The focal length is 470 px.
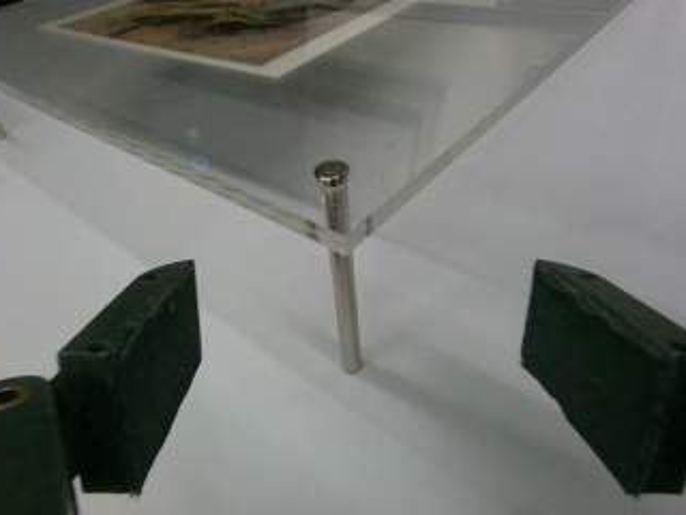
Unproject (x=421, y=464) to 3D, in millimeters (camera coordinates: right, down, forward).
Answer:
(21, 55, 124)

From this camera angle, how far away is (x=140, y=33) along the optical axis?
0.219 meters

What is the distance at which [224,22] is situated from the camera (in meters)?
0.216

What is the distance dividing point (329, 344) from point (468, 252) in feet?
0.183

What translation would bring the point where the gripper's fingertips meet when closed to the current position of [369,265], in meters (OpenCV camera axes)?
(0.005, -0.004, 0.052)

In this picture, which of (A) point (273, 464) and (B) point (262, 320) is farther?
(B) point (262, 320)

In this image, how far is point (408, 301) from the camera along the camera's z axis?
0.153 m

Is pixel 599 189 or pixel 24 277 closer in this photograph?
pixel 599 189

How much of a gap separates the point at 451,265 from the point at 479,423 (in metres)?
0.052

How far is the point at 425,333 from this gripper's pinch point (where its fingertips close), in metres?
0.043

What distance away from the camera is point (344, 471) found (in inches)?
5.02

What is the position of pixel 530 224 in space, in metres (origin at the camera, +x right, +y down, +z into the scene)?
(0.063, -0.011, 0.159)

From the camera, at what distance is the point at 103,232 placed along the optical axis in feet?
0.694

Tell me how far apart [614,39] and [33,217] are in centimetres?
28.8

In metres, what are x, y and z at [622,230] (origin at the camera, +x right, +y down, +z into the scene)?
(0.088, -0.008, 0.150)

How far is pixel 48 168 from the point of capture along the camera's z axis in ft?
0.847

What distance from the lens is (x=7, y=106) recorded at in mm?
322

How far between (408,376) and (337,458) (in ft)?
0.101

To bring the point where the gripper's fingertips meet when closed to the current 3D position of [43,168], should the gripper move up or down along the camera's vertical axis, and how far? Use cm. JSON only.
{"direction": "up", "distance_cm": 5.8}

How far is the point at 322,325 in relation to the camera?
15.5 centimetres

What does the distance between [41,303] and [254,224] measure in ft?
0.327

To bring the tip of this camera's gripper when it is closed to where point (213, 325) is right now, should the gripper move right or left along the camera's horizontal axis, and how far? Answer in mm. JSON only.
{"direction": "left", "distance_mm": 51}

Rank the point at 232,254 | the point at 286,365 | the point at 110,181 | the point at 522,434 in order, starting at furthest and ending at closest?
1. the point at 110,181
2. the point at 232,254
3. the point at 286,365
4. the point at 522,434

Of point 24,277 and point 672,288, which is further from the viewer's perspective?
point 24,277

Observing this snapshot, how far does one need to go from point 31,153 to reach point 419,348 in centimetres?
26.5

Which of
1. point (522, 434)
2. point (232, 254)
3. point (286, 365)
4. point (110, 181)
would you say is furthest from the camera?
point (110, 181)

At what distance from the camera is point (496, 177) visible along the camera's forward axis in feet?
0.573
